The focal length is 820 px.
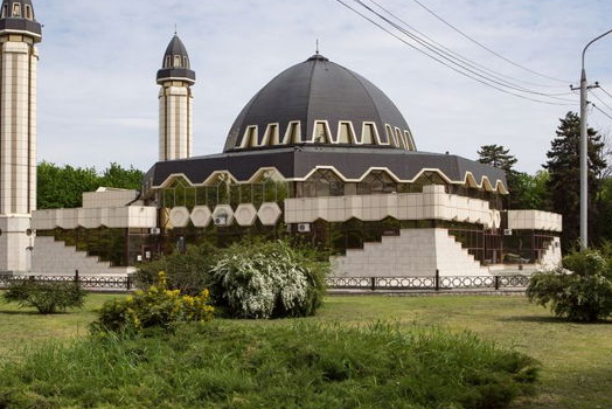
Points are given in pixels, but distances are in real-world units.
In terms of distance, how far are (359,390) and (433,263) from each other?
3944 centimetres

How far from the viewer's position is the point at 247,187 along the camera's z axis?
56584mm

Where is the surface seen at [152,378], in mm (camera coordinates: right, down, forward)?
(-2126, 2400, 11354)

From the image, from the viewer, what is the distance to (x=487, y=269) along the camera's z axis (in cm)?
5635

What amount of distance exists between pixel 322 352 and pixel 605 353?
761 centimetres

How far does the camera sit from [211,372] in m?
11.5

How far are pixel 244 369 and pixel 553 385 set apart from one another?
500 centimetres

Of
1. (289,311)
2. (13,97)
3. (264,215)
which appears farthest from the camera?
(13,97)

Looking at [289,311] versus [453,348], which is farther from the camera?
[289,311]

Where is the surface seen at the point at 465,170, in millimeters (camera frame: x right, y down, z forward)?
(11424, -2474, 59257)

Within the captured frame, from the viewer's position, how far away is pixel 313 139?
62.8m

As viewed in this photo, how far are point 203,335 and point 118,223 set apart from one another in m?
48.1

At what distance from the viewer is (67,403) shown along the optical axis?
1076cm

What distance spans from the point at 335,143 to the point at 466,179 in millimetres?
10334

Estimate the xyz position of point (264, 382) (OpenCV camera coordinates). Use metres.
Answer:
(-0.58, 2.48, 11.49)

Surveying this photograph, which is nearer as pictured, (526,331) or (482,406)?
(482,406)

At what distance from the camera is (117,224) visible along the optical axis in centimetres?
6065

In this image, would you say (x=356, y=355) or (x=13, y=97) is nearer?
(x=356, y=355)

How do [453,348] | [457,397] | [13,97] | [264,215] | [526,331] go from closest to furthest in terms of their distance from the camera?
[457,397] < [453,348] < [526,331] < [264,215] < [13,97]

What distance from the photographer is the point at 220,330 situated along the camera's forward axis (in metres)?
14.5

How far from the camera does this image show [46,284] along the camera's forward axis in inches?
1062

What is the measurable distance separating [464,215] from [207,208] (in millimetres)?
17933

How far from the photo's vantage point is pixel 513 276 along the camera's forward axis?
4244 cm
